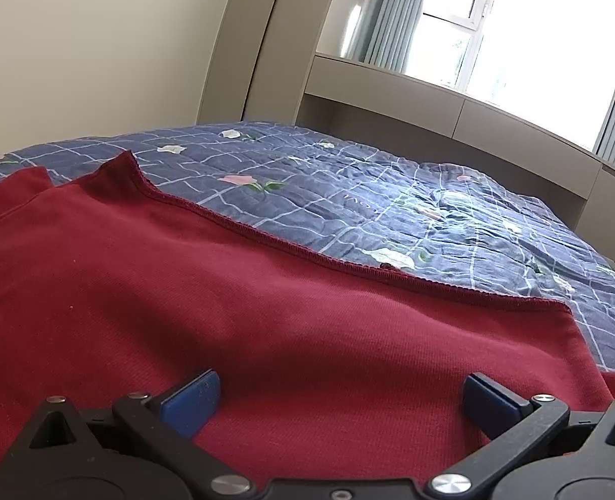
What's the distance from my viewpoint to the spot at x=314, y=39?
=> 159 cm.
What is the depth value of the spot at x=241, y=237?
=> 29 cm.
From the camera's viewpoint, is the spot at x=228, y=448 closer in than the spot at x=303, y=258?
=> Yes.
